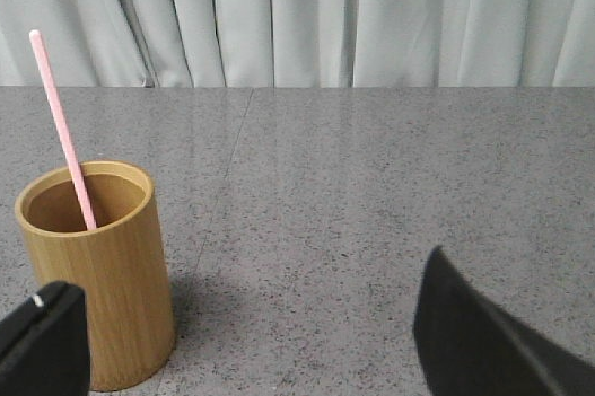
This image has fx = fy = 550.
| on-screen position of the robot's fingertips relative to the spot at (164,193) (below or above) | Below |
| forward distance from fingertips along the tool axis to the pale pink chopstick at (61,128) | 243 millimetres |
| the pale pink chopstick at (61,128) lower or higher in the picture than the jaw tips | Higher |
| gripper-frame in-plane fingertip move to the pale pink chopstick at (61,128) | 117 millimetres left and 32 millimetres down |
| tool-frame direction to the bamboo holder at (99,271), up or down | Down |
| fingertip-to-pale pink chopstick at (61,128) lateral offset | 117 millimetres left |
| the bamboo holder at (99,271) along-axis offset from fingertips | 178 millimetres |
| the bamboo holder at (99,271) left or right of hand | Left |
